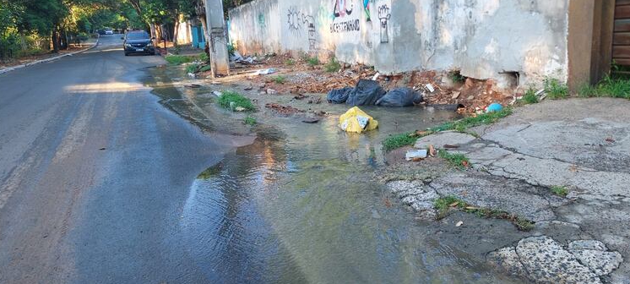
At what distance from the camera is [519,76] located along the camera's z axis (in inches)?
317

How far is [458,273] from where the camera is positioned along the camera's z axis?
3.25 meters

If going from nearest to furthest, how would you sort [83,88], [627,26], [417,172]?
[417,172], [627,26], [83,88]

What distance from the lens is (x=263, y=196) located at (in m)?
4.93

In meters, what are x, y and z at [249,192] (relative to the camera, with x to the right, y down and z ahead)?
(-0.68, 0.52, 5.09)

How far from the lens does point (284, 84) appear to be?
13.5 meters

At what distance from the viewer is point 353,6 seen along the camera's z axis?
44.2 ft

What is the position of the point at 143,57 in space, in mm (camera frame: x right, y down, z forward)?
(-10664, -5292, 30707)

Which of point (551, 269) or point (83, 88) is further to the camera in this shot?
point (83, 88)

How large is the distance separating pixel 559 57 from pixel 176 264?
6269 mm

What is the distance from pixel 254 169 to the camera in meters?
5.88

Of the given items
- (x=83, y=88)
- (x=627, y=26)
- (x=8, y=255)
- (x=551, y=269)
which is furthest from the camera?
(x=83, y=88)

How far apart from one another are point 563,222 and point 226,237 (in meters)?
2.63

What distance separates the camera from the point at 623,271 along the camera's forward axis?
3.00 meters

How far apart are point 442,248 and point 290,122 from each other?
5.36 metres

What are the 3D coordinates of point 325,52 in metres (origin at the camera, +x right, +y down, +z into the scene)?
(0.35, -2.99, 16.48)

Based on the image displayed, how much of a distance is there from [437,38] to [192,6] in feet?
69.6

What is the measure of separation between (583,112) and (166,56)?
26.7 metres

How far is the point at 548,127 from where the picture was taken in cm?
601

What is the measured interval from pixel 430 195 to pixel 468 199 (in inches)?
13.6

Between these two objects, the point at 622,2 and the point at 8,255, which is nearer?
the point at 8,255

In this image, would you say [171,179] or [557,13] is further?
[557,13]

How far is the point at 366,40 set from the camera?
13015 mm
